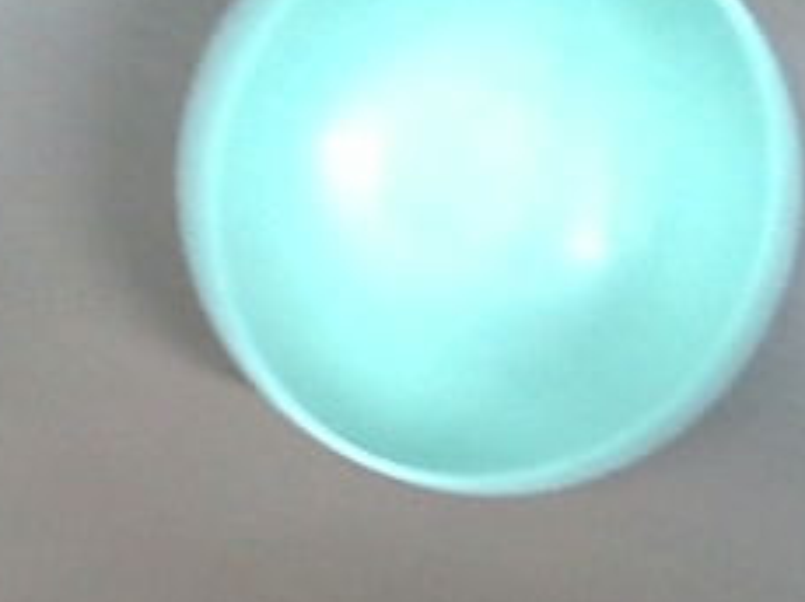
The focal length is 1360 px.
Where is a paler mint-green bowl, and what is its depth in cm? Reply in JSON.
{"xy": [491, 155], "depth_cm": 34.5}
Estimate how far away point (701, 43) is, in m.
0.307
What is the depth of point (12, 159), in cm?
34.8
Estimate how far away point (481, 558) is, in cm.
38.5
